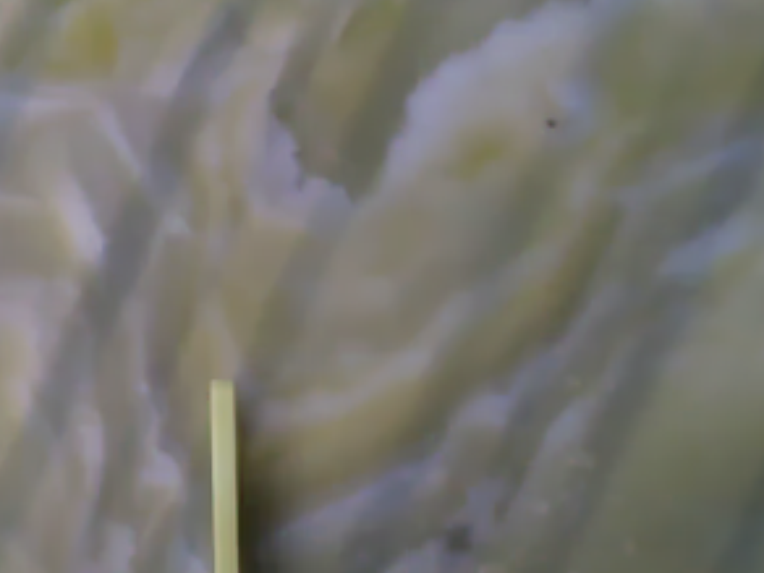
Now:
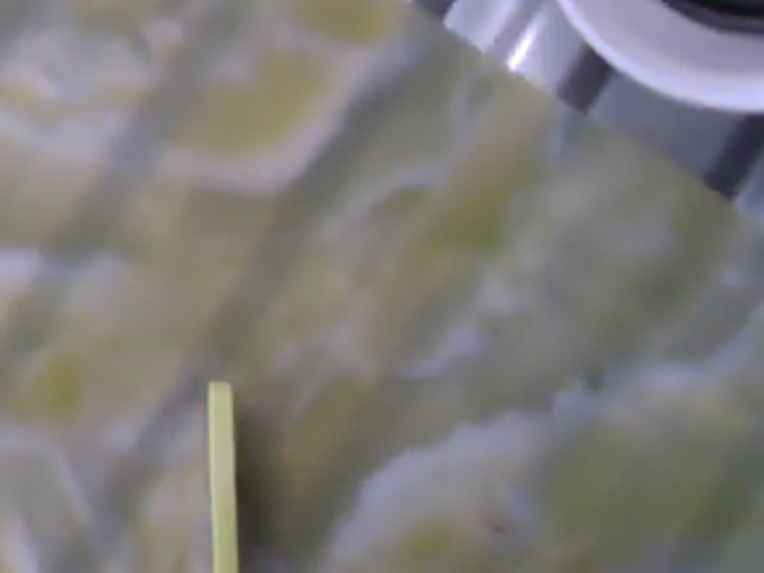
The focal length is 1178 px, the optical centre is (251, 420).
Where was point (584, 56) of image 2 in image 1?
out of view
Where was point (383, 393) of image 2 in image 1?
[420, 3]
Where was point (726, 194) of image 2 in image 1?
out of view
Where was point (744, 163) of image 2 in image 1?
out of view
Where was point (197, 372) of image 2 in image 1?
[231, 6]
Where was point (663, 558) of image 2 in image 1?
[723, 134]
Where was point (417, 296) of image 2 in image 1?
out of view
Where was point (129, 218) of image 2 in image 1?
out of view
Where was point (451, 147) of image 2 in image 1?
out of view
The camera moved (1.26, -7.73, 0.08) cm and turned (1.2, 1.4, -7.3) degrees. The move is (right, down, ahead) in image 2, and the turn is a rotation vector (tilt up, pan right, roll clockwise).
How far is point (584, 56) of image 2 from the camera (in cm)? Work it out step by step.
Same point in image 1: out of view, so can't triangulate
Estimated depth: about 27.2 cm
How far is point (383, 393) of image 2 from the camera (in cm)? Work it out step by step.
Same point in image 1: (420, 3)
Lens distortion: small
Corrected for the turn = (420, 3) rotated by (-1.2, -1.4, 7.3) degrees = (439, 55)
Shift in y = 55 - 393 = -338 px
Pixels from centre = 55 - 420 = -365 px
Depth = (focal length * move down - pixels from centre * move ahead) / shift = (1178 * (-7.73) - (-365) * 0.08) / (-338) = (-9105.94 - (-29.2)) / (-338) = -9076.74 / (-338) = 26.9 cm
